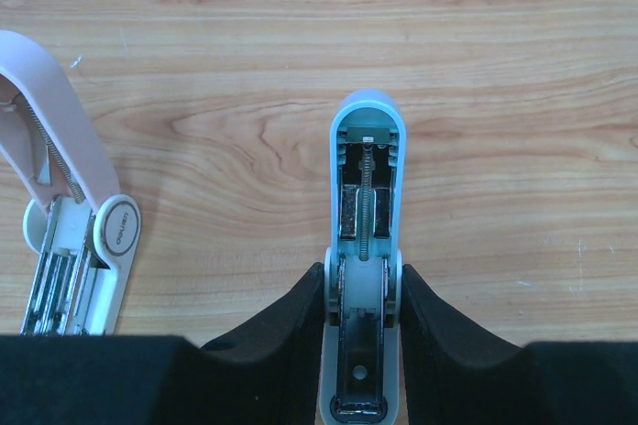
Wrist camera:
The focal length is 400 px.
- How far should I advance the hand so its fingertips are level with the pink stapler located at (81, 219)?
- 0.3 inches
- Which way, and how far, should the hand shift sideways to be centered on the pink stapler located at (81, 219)?
- 4.0 inches to the left
